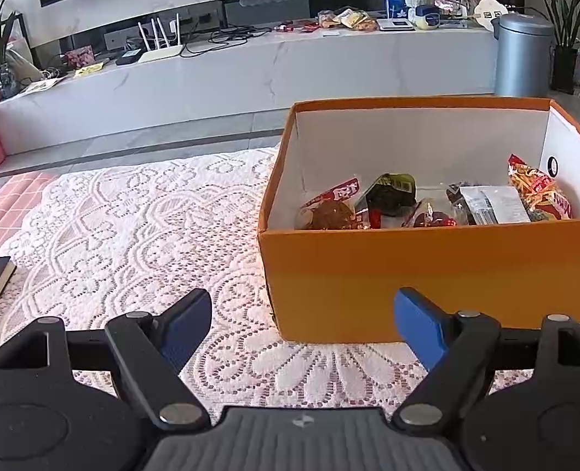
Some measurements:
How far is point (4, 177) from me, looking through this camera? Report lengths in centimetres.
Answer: 163.1 centimetres
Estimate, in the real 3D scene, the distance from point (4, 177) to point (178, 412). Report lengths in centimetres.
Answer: 211.2 centimetres
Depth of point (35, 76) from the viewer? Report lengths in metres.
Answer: 1.702 metres
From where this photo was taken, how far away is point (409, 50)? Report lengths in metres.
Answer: 1.500 metres
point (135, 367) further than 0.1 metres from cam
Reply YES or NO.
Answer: NO
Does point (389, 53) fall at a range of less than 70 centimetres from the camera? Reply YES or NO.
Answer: NO
